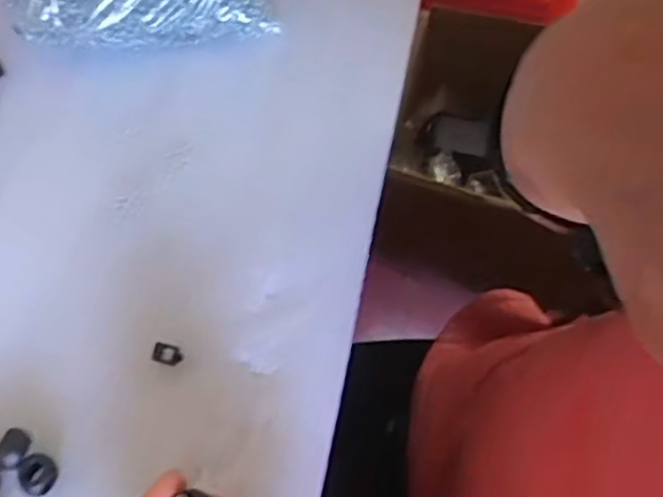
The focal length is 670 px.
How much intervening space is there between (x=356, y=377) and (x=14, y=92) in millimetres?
324

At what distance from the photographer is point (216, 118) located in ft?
1.326

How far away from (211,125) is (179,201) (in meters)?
0.059

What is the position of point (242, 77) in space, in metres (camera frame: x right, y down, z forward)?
(-0.057, -0.110, 0.419)

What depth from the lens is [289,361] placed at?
0.336 meters

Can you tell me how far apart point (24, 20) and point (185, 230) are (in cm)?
18.7

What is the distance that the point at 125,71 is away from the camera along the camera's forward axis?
421 millimetres

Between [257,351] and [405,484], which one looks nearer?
[257,351]

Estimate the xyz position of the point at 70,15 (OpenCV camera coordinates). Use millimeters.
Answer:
(-168, -150, 403)

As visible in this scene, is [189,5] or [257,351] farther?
[189,5]

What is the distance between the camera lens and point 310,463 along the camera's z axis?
31.7 centimetres

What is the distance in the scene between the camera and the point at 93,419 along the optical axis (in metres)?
0.309

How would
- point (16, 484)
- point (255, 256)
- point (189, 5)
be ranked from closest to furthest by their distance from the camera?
point (16, 484) → point (255, 256) → point (189, 5)

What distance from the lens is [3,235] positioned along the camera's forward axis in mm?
353

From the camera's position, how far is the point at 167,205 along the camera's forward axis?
1.216ft

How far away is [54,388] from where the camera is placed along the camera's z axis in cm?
31.0

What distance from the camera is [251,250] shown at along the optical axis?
1.195ft

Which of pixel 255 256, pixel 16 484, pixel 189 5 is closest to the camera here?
pixel 16 484

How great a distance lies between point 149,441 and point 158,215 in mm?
120

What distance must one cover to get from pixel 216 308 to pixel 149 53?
0.193 m

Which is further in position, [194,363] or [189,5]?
[189,5]

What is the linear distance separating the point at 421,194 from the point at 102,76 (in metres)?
0.309

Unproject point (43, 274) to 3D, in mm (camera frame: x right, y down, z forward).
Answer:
(-151, 14, 336)
